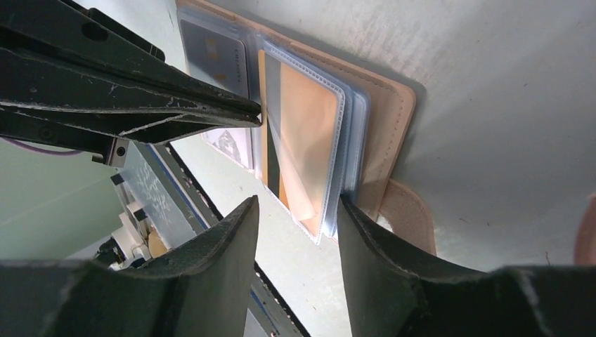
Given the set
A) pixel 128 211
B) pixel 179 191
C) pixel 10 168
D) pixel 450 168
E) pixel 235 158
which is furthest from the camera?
pixel 10 168

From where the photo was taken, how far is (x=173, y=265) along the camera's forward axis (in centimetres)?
6.9

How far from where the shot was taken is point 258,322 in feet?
1.325

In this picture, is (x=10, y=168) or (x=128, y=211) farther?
(x=10, y=168)

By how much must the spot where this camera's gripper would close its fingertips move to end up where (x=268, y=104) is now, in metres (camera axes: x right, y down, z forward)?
(-0.014, -0.049, 0.001)

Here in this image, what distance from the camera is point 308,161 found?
0.478 feet

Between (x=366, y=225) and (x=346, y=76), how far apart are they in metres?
0.056

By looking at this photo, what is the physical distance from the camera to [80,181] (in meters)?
1.428

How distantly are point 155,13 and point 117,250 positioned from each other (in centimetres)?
100.4

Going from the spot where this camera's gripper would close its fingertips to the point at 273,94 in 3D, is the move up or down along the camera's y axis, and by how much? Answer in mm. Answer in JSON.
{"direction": "up", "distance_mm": 52}

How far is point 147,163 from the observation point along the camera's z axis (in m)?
0.460

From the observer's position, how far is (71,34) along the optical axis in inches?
4.70

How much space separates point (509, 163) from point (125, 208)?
104.8cm

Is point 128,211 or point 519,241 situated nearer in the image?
point 519,241

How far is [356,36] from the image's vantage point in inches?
4.27

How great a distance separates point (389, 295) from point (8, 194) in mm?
1671

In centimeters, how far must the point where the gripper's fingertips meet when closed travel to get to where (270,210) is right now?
8.5

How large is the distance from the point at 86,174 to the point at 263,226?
5.023 feet

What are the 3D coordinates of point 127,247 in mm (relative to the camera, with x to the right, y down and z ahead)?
(-569, 260, 988)

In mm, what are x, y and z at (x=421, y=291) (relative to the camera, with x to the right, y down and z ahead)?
(19, 19, 48)

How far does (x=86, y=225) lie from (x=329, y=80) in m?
1.932

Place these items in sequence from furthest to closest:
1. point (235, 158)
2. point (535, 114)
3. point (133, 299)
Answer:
point (235, 158)
point (535, 114)
point (133, 299)

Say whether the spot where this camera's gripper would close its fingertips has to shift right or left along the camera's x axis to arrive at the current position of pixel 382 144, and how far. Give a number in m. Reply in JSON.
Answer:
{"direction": "right", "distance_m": 0.033}

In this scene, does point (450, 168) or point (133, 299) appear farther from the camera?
point (450, 168)

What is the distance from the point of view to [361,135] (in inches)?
4.58

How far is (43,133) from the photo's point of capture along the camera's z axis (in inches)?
5.71

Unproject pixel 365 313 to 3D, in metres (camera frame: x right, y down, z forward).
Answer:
(0.019, 0.041, 0.086)
